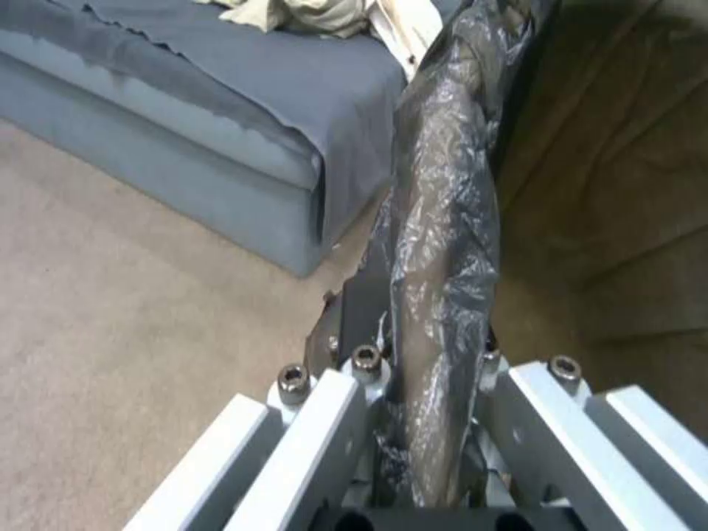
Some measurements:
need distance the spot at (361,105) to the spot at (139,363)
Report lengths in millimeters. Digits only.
496
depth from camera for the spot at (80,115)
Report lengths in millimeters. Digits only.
852
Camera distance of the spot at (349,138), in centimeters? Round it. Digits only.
63
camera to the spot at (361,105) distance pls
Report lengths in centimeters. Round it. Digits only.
66
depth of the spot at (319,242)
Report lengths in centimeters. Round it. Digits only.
63
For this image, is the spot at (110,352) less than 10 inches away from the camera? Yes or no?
no
